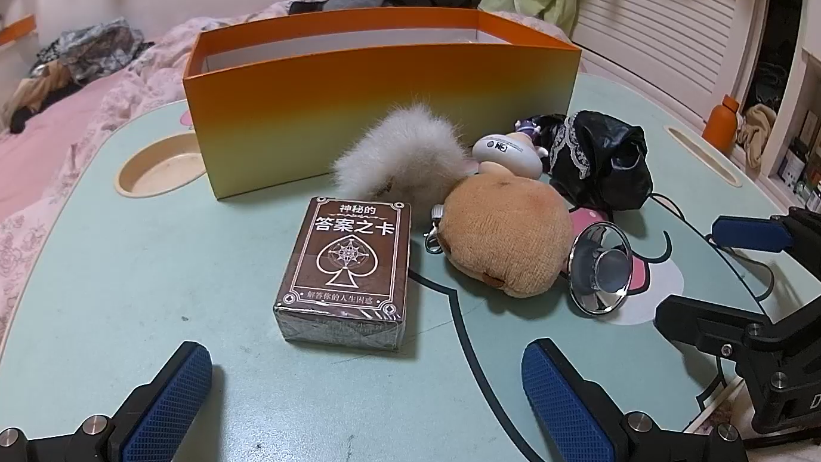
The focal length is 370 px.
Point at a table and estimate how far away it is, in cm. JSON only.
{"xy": [128, 310], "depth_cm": 12.4}
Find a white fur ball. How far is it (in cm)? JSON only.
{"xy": [403, 151], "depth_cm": 13.3}
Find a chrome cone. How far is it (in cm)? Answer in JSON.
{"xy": [603, 274], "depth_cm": 11.6}
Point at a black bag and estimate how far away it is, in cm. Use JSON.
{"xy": [599, 166], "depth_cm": 14.2}
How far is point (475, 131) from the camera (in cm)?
19.5
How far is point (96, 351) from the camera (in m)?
0.109
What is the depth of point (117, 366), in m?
0.105
